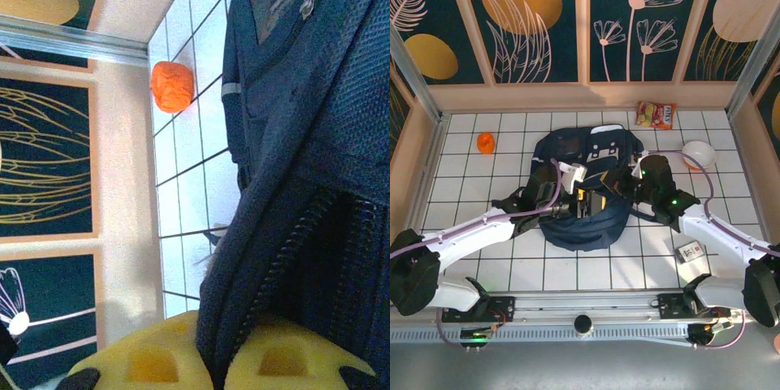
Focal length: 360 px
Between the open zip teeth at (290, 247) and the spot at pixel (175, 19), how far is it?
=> 63.2 cm
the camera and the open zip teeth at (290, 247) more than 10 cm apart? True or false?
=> False
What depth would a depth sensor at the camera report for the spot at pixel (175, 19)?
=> 61.7 cm
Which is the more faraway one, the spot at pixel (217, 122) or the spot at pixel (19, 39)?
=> The spot at pixel (19, 39)
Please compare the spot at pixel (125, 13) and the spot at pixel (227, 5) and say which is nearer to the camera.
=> The spot at pixel (227, 5)
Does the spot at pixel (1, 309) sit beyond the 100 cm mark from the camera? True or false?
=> False
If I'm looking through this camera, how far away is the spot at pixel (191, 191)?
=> 56.8 cm
